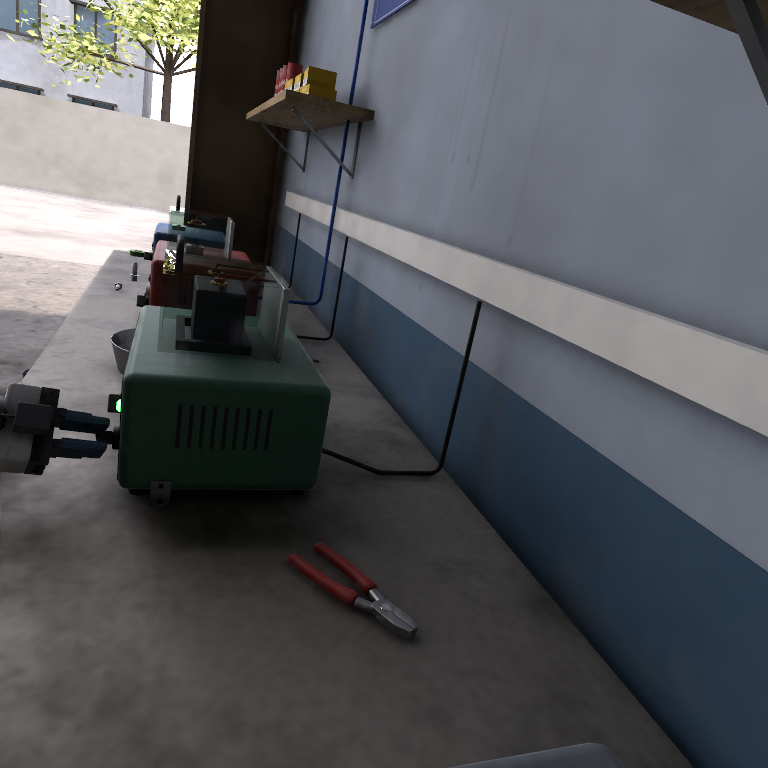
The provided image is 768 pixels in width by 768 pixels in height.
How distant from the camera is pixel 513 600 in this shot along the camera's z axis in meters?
0.703

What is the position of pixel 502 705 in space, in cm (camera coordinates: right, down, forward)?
(11.0, 29.9, 54.8)

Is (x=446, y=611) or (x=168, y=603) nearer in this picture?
(x=168, y=603)

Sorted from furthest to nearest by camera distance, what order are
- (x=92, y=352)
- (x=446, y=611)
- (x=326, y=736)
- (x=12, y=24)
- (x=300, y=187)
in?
(x=12, y=24), (x=300, y=187), (x=92, y=352), (x=446, y=611), (x=326, y=736)

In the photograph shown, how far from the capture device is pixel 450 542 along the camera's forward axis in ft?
2.620

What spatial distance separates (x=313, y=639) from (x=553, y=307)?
47.8 cm

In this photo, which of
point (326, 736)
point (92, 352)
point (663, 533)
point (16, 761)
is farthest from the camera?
point (92, 352)

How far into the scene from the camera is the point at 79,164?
12.782m

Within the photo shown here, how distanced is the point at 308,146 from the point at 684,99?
1981 mm

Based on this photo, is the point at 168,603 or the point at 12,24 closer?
the point at 168,603

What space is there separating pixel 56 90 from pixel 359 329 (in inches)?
986.83

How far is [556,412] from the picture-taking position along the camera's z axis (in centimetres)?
76.5

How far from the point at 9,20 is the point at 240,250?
940.08 inches

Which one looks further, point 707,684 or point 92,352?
point 92,352

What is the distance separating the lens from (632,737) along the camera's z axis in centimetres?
54.1

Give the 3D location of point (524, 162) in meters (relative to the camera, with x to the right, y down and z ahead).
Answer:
(0.209, -0.329, 0.876)

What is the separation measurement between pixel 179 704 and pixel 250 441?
0.345 meters

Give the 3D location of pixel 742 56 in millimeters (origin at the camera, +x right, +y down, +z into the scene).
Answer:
(331, -303, 544)

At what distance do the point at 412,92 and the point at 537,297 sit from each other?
0.785 m

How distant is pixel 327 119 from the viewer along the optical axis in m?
1.799

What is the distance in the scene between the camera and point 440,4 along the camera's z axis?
1.213m

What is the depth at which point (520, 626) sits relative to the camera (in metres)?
0.660

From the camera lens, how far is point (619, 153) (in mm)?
688
